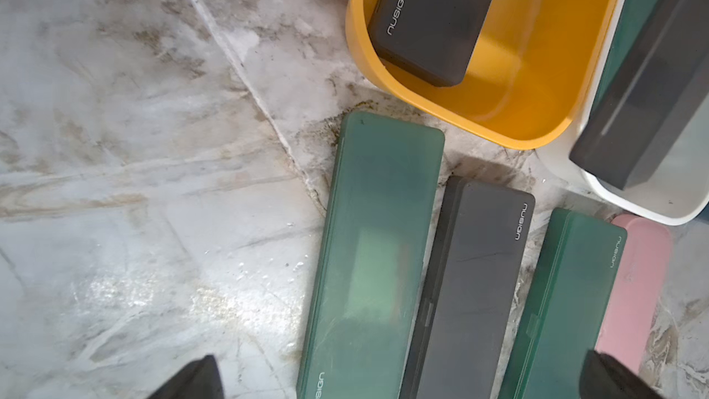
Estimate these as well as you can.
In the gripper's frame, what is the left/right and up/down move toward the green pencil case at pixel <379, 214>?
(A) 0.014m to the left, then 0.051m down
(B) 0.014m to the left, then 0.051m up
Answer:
(A)
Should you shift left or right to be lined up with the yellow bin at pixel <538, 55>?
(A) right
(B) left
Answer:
(A)
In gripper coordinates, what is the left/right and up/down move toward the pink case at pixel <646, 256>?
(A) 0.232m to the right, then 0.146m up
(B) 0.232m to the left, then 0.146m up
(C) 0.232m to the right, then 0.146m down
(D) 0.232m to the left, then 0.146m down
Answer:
(C)
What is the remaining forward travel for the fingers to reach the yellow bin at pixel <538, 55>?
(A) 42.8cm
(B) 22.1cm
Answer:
(B)
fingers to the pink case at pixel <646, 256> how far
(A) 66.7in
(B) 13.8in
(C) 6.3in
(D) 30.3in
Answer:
(B)
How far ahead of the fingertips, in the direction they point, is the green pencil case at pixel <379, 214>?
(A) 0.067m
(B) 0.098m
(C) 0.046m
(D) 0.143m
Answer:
(D)
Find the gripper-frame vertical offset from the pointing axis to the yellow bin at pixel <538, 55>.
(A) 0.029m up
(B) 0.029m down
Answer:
(A)
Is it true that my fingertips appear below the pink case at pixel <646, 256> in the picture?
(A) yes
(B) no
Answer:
(A)
